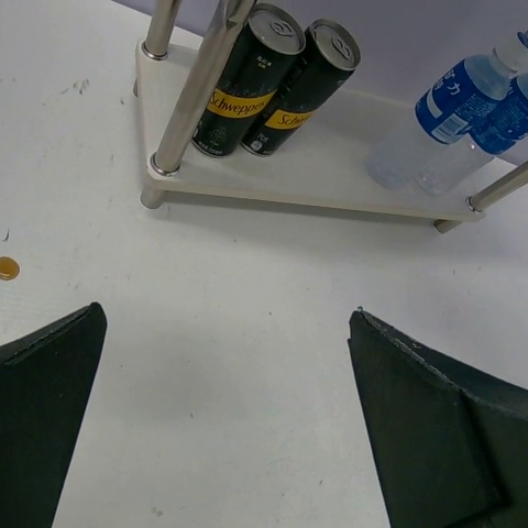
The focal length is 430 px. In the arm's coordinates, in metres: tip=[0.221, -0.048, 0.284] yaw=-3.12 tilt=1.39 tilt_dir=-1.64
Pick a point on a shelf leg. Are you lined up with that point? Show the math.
Shelf leg: pixel (230, 15)
Going straight down, the gripper lands at: (105, 421)
Gap right in the picture ≈ 0.009 m
Gap up in the picture ≈ 0.222 m
Picture right, in the arm's axes = (cos(yaw), sin(yaw)) = (cos(-3.12), sin(-3.12)) = (-1.000, -0.022)
Picture up, in the arm's axes = (-sin(yaw), cos(yaw)) = (0.022, -1.000)
Move = gap right · picture right + gap up · picture up = 0.009 · (-1.000, -0.022) + 0.222 · (0.022, -1.000) = (-0.004, -0.222) m
Goal = tip + move = (0.221, -0.048) + (-0.004, -0.222) = (0.217, -0.270) m
Distance to move = √((-0.004)² + (-0.222)²) = 0.222 m
Lined up (within 0.02 m)? 0.222 ≥ 0.02, so no
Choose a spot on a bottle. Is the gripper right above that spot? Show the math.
Bottle: pixel (470, 90)
Going straight down, the gripper lands at: (105, 421)
Gap right in the picture ≈ 0.276 m
Gap up in the picture ≈ 0.306 m
Picture right, in the arm's axes = (cos(yaw), sin(yaw)) = (cos(-3.12), sin(-3.12)) = (-1.000, -0.022)
Picture up, in the arm's axes = (-sin(yaw), cos(yaw)) = (0.022, -1.000)
Move = gap right · picture right + gap up · picture up = 0.276 · (-1.000, -0.022) + 0.306 · (0.022, -1.000) = (-0.269, -0.312) m
Goal = tip + move = (0.221, -0.048) + (-0.269, -0.312) = (-0.048, -0.360) m
Distance to move = √((-0.269)² + (-0.312)²) = 0.412 m
Lined up (within 0.02 m)? 0.412 ≥ 0.02, so no
